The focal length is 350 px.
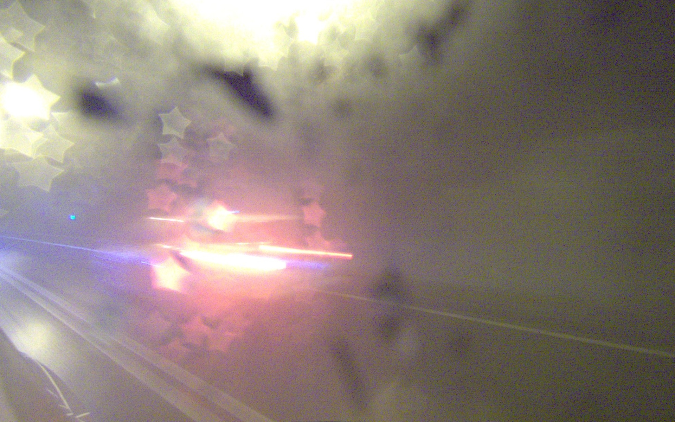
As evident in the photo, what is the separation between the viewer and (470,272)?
6399mm

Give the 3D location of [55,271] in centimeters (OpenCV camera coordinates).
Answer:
(-790, 170, 1003)

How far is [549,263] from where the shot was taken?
5660 millimetres

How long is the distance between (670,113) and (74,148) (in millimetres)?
21248

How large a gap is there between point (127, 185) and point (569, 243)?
24.4 meters

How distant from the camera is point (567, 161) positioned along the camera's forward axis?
5581 millimetres

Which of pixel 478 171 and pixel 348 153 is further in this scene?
pixel 348 153

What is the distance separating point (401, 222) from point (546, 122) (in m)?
3.16

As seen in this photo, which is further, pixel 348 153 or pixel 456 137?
pixel 348 153

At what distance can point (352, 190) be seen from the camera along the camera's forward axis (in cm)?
845

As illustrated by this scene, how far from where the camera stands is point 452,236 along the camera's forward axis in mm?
6770

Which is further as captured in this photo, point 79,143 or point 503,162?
point 79,143

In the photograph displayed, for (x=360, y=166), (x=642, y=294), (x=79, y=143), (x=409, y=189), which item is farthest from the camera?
(x=79, y=143)

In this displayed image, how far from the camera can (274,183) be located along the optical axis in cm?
1026

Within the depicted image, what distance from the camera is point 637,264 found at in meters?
4.97

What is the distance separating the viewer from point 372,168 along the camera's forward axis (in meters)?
8.07

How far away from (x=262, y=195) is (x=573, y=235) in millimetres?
7944

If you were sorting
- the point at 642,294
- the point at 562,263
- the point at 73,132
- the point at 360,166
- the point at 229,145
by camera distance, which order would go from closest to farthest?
the point at 642,294
the point at 562,263
the point at 360,166
the point at 229,145
the point at 73,132

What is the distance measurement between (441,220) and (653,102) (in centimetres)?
350

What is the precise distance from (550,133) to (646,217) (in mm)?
1751

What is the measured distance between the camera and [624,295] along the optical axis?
4.95 meters

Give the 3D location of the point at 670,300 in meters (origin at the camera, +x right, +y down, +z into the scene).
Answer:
(4.82, 1.25, 4.99)

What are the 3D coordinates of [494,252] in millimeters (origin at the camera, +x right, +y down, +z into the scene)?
(2874, 735, 6201)
